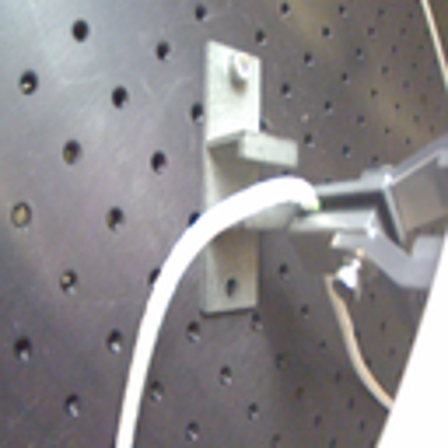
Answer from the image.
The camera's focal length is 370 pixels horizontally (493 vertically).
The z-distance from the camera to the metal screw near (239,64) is 15.2 centimeters.
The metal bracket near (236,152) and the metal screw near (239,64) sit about 3.5 centimeters from each other.
